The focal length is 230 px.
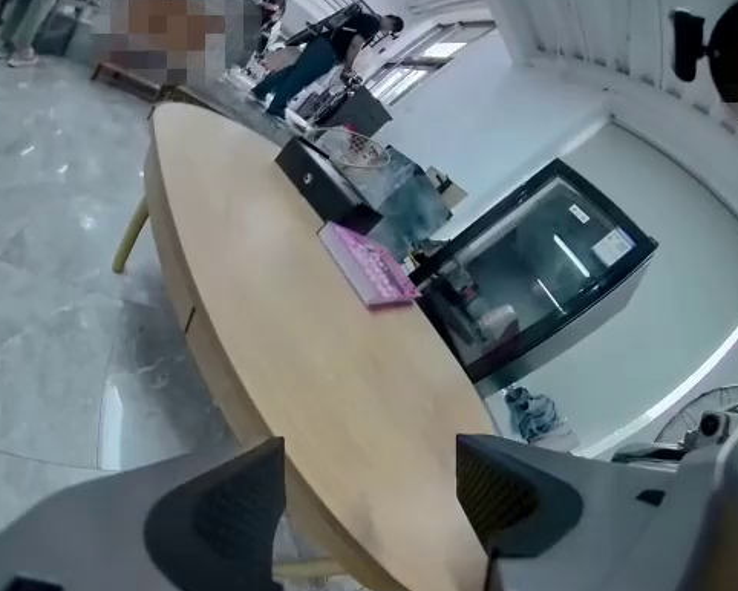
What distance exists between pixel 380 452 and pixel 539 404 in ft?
4.13

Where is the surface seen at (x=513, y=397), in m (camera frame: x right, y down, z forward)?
(0.794, 0.544, 1.053)

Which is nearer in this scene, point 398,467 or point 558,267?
point 398,467

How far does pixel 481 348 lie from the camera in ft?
1.89

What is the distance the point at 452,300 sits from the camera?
2.241ft

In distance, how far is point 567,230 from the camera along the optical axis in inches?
19.28

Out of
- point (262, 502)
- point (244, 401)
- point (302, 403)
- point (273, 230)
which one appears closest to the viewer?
point (262, 502)

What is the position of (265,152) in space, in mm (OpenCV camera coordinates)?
(-246, -347, 493)

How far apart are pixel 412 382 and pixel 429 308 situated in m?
0.45

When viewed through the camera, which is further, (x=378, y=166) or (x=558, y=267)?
(x=378, y=166)

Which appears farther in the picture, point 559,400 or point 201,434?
point 559,400

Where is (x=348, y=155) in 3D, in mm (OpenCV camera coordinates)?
(-165, -1100, 1690)

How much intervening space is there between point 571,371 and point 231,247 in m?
1.62

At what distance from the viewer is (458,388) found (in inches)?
17.20

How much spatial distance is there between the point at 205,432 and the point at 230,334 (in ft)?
1.62

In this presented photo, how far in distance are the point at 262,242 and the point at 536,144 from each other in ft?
6.89

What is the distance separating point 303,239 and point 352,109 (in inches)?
101.04

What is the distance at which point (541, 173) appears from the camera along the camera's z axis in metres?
0.56

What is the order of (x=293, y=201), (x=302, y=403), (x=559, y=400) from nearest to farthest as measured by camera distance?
(x=302, y=403), (x=293, y=201), (x=559, y=400)

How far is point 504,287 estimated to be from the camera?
58.4cm

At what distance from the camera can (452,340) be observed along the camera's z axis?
2.120ft

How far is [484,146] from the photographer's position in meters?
1.69

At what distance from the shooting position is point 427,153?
2.10m
